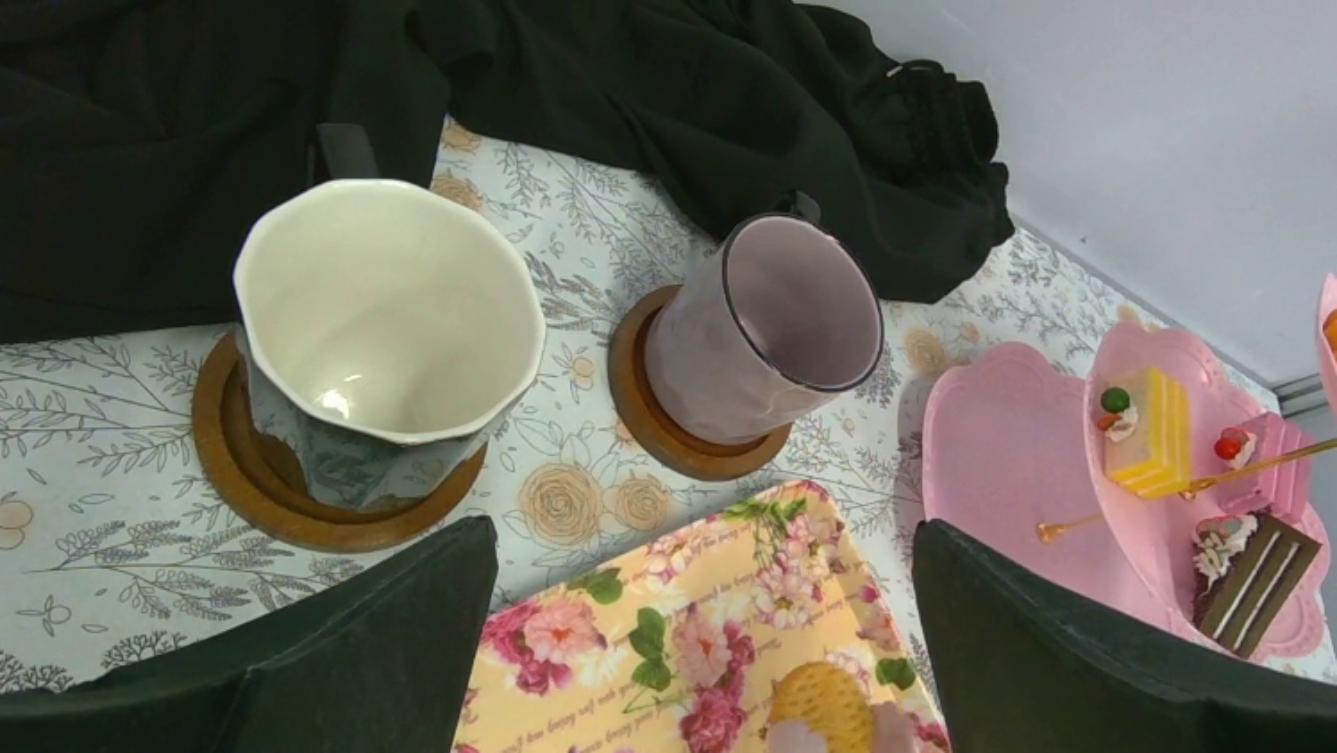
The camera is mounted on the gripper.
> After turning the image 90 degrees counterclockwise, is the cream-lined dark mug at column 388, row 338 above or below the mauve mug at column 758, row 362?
below
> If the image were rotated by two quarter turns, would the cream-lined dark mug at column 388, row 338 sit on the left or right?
right
